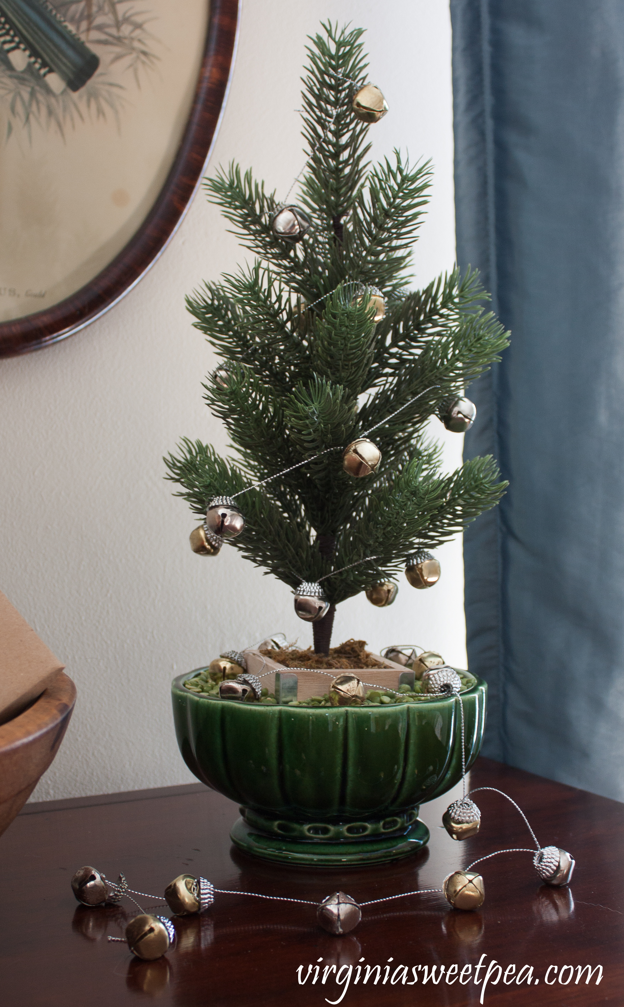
- the green ceramic planter at pixel (327,769) to the wooden box inside planter at pixel (324,679) straight line (centimetres): 6.4
- distance from point (159,513) to the planter pedestal foot at pixel (329,848) (centimetres): 38.7
- point (581,290) → point (240,625) length (centimetres): 41.3
- sensor-to-wooden box inside planter at pixel (324,679) distance (centimetres): 73.3
- far object the planter pedestal foot at pixel (329,848) vs point (581,290): point (581,290)
- distance from camera to the green ceramic planter at pixel (327,769) (centimetres): 69.0
